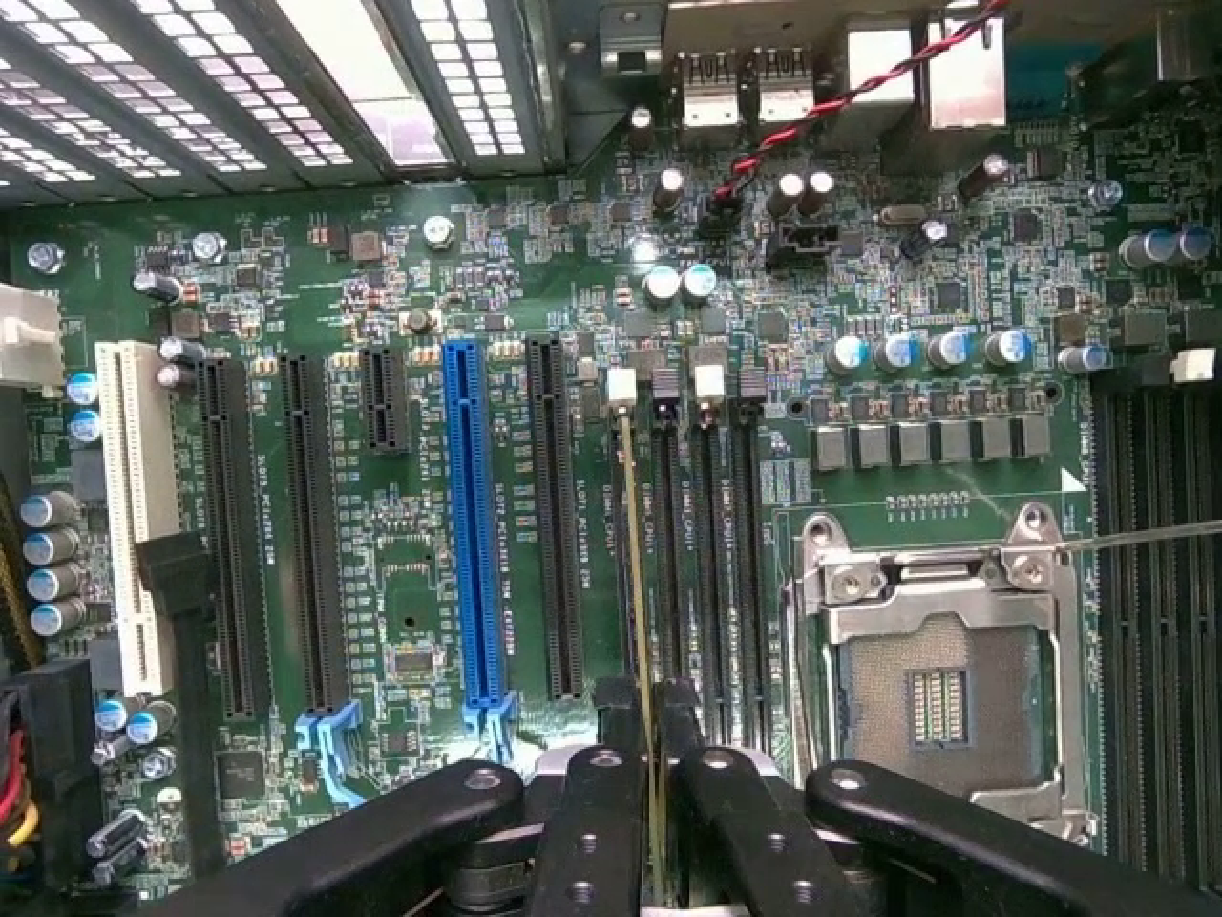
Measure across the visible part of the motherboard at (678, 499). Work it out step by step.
True size ~ 26.6 cm
Opposite edges: (76, 532), (1094, 477)
Apparent size = sqrt((1094 - 76)**2 + (532 - 477)**2) = 1019 px
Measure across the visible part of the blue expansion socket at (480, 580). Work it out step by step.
True size ~ 9.9 cm
Opposite edges: (465, 338), (491, 742)
Apparent size = sqrt((491 - 465)**2 + (742 - 338)**2) = 405 px
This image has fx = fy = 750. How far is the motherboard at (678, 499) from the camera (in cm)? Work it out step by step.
Depth = focal length * true size / apparent size = 750 * 26.6 / 1019 = 19.6 cm
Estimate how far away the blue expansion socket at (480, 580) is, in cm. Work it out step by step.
Depth = focal length * true size / apparent size = 750 * 9.9 / 405 = 18.3 cm
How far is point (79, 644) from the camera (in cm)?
19.5
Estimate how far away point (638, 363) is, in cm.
19.1
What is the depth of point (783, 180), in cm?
18.0
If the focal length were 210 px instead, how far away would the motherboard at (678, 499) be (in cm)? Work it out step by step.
Depth = focal length * true size / apparent size = 210 * 26.6 / 1019 = 5.5 cm
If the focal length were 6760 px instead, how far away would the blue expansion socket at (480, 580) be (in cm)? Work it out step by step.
Depth = focal length * true size / apparent size = 6760 * 9.9 / 405 = 165.2 cm
